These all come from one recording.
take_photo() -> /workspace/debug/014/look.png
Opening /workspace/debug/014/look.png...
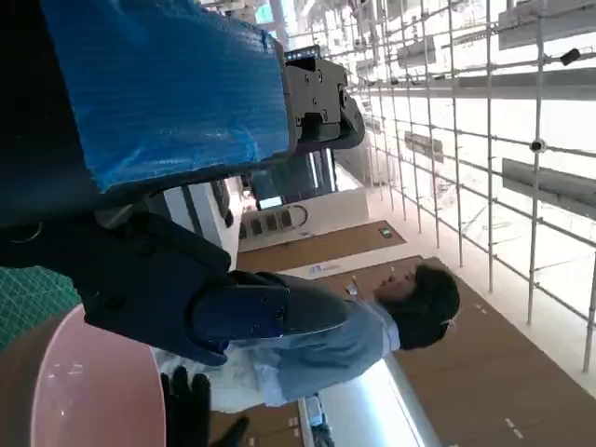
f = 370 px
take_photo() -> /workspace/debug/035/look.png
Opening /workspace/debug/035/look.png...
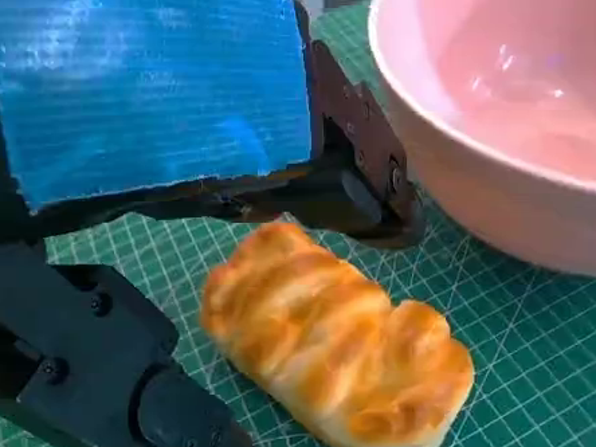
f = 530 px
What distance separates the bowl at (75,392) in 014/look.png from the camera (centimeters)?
30 cm

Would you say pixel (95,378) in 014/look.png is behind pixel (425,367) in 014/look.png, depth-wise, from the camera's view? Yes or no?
No

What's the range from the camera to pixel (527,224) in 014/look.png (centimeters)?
300 cm

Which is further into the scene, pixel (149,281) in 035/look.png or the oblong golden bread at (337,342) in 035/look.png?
Pixel (149,281) in 035/look.png

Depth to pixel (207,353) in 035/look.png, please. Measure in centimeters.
23 cm

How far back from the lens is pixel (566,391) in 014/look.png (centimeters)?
206 cm

